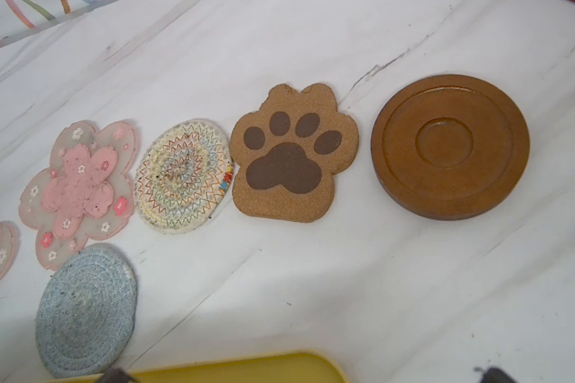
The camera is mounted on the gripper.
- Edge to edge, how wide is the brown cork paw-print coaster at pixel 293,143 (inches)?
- 4 inches.
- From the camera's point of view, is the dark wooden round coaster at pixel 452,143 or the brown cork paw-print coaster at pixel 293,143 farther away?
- The brown cork paw-print coaster.
